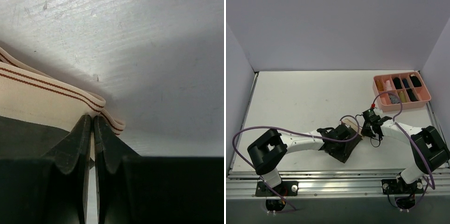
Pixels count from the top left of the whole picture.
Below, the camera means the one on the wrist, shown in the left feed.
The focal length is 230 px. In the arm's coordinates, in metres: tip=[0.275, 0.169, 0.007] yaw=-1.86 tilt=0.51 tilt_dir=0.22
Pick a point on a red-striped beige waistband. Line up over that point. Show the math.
Red-striped beige waistband: pixel (12, 86)
Going straight down, the gripper lands at: (90, 113)
Gap right in the picture ≈ -0.049 m
Gap up in the picture ≈ 0.018 m
Picture right, in the arm's axes = (cos(yaw), sin(yaw)) = (cos(-1.86), sin(-1.86)) = (-0.285, -0.958)
Picture up, in the arm's axes = (-sin(yaw), cos(yaw)) = (0.958, -0.285)
Move = gap right × picture right + gap up × picture up = -0.049 × (-0.285, -0.958) + 0.018 × (0.958, -0.285) = (0.031, 0.042) m
Goal = tip + move = (0.275, 0.169) + (0.031, 0.042) = (0.306, 0.211) m
Distance to move = √(0.031² + 0.042²) = 0.052 m
Lined up already (within 0.02 m)? 0.052 ≥ 0.02, so no
